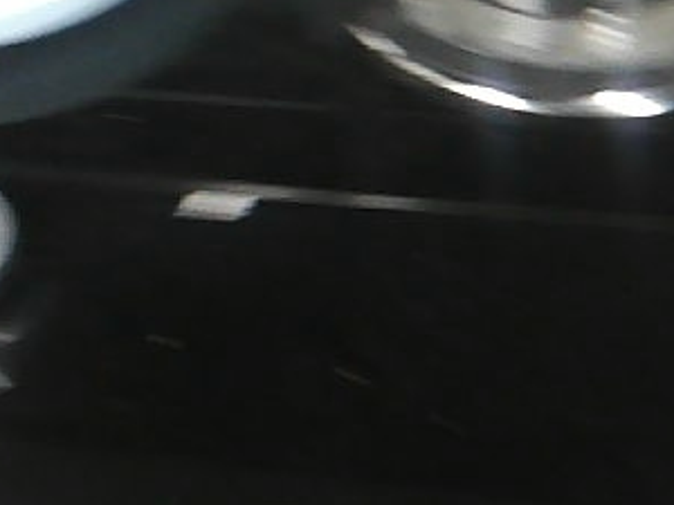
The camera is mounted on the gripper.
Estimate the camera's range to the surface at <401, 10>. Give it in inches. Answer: 15 in
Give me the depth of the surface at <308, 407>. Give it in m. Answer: 0.30 m
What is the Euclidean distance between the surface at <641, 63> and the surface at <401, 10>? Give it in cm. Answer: 8 cm
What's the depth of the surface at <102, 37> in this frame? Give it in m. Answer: 0.39 m
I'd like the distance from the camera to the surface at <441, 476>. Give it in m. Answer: 0.28 m
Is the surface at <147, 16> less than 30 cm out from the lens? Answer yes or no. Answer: no
